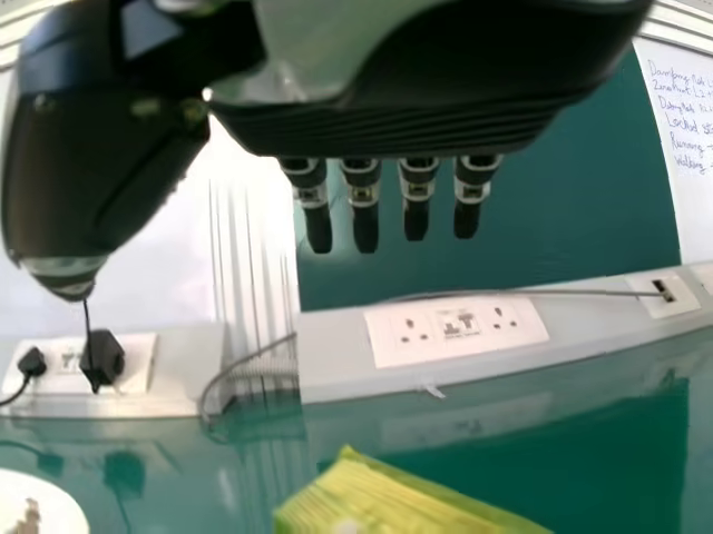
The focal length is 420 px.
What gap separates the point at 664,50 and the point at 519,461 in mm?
836

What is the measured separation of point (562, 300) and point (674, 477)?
31.5 cm

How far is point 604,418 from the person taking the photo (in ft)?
1.127

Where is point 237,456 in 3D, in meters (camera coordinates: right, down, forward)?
(-0.119, 0.159, 0.321)

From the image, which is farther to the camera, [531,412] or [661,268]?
[661,268]

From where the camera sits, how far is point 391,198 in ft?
1.829

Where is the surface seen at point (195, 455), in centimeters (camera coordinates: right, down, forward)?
(-15.8, 16.2, 32.0)

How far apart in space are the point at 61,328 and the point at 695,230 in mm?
1042

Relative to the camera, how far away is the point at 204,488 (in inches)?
10.77

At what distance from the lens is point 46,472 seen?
0.879 feet

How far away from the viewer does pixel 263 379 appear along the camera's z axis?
497mm

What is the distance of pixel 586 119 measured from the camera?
0.619m

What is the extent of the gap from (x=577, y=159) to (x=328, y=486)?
2.055 feet

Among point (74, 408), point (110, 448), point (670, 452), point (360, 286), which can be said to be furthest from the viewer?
point (360, 286)

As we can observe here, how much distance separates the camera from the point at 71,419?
371mm

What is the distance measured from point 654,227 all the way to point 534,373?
38.7 cm

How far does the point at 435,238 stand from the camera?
0.563m

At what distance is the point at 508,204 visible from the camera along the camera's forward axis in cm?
58.5

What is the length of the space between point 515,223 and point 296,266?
1.024 feet

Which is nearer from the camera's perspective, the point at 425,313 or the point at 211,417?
the point at 211,417

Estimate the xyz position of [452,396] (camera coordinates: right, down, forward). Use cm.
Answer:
(7.5, 13.5, 42.2)

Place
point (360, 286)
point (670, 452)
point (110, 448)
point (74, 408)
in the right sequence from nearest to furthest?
point (670, 452) → point (110, 448) → point (74, 408) → point (360, 286)

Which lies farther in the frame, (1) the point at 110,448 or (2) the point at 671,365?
(2) the point at 671,365
